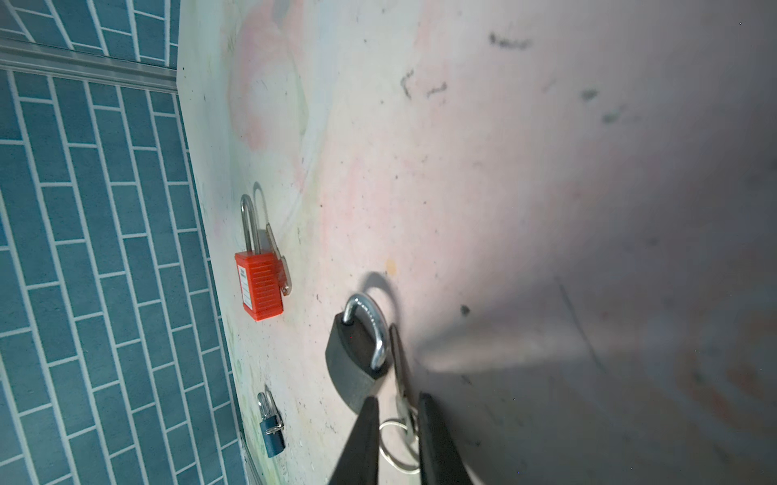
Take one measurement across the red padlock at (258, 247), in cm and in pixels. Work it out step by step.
Actual span ≈ 8.9 cm
Edge pixels: (249, 195), (271, 317)
Span in pixels = √((271 - 249)² + (317 - 195)²) = 124 px
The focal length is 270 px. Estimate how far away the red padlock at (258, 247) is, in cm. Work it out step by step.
Depth = focal length × actual span / span in pixels = 270 × 8.9 / 124 = 19.4 cm
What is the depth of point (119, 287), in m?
0.513
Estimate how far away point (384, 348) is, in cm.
10.3
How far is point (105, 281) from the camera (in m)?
0.501
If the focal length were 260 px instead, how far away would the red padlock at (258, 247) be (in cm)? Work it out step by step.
Depth = focal length × actual span / span in pixels = 260 × 8.9 / 124 = 18.7 cm
